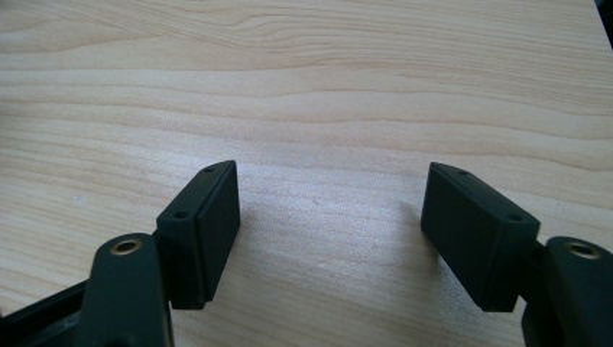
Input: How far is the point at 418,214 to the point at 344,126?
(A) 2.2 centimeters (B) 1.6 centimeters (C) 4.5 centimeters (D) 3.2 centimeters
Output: C
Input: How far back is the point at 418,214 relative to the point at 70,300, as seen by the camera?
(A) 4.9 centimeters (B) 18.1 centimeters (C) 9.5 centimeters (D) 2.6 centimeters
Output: A
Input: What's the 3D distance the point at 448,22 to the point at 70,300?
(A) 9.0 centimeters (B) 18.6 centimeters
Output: B
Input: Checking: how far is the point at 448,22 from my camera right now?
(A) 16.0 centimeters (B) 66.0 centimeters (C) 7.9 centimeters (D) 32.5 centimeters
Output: A
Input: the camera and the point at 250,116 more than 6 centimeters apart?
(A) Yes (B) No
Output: A
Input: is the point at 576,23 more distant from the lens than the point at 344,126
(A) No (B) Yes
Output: B
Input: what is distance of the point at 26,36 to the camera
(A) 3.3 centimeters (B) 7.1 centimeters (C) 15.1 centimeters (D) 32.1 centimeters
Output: C
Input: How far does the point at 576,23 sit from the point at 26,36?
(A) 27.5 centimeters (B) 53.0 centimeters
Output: A
